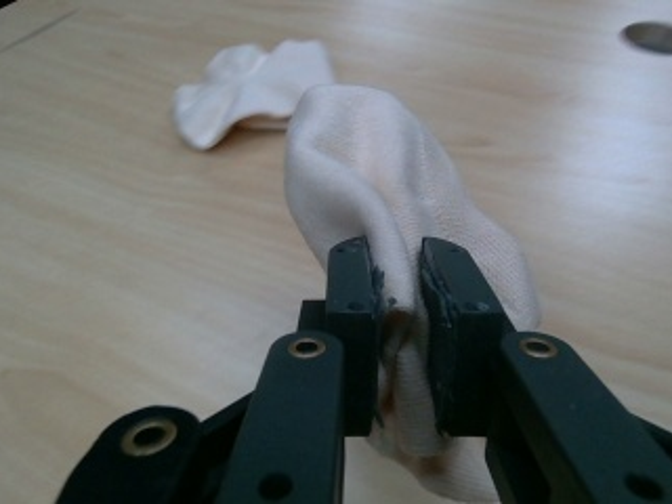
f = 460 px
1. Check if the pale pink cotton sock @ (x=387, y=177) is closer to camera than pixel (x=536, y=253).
Yep.
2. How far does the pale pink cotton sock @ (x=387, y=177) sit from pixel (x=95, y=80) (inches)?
12.4 inches.
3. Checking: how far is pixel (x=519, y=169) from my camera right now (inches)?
9.8 inches.
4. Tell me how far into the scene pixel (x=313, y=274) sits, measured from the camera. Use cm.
21.7 centimeters.
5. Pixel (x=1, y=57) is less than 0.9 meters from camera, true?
Yep.
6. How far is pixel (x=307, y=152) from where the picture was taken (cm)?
12.8 centimeters.
